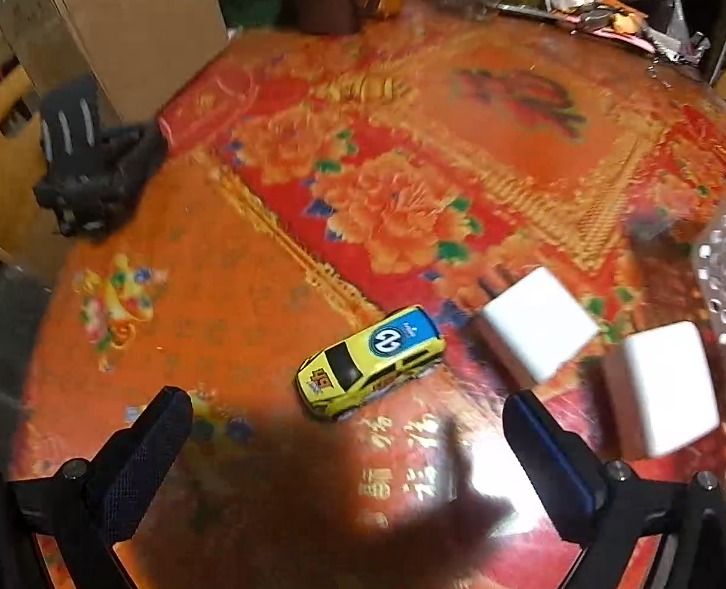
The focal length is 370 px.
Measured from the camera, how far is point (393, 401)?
0.581 ft

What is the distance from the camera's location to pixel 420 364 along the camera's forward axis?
0.544 ft

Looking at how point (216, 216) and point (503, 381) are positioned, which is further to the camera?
point (216, 216)

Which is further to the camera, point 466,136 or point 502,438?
point 466,136

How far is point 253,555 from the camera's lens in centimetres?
14.0

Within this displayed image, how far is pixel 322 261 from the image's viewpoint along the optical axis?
0.720 feet

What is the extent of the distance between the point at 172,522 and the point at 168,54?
43.9 centimetres

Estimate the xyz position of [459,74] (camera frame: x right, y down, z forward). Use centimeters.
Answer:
(10.4, -22.9, 32.7)

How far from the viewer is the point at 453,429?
0.168 metres

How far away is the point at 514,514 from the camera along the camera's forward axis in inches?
5.69

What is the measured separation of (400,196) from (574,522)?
216mm

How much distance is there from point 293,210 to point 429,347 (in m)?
0.137

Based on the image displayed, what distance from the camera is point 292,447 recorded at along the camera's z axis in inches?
6.60

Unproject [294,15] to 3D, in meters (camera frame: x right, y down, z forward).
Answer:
(-0.098, -0.418, 0.427)

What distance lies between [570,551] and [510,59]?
1.548 ft

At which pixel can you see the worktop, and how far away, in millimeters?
(250, 290), 212 millimeters

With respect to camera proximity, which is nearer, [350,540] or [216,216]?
[350,540]

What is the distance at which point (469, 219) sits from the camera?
23.0 cm
